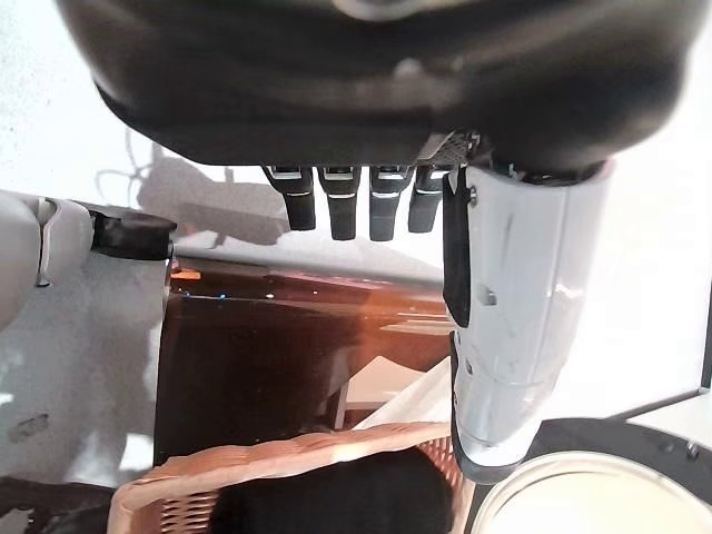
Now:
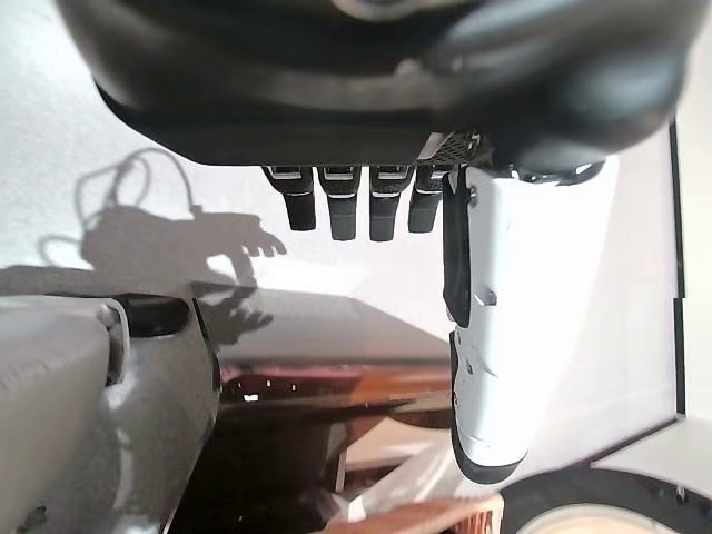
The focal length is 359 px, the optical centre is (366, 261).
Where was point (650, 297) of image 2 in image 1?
[686, 263]
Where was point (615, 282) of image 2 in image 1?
[649, 243]
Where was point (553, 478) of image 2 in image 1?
[555, 428]
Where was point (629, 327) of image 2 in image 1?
[658, 293]
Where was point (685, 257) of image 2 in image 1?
out of view
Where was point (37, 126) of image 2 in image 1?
out of view
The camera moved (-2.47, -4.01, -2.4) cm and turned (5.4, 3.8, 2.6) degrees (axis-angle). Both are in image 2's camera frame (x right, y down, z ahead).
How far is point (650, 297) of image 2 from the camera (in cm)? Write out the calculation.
Match in image 1: (686, 263)
Lens distortion: small
Corrected for the turn = (686, 263) rotated by (-5.4, -3.8, -2.6) degrees = (647, 283)
Parallax in y = 283 - 297 = -14 px
Pixels from centre = 283 - 261 = 22 px
Depth = (focal length * move down - pixels from centre * move ahead) / parallax = (359 * (-4.01) - 22 * (-2.4)) / (-14) = (-1439.59 - (-52.8)) / (-14) = -1386.79 / (-14) = 99.1 cm
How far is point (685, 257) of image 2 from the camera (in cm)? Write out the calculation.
Match in image 1: out of view, so can't triangulate
Estimated depth ≈ 107.9 cm
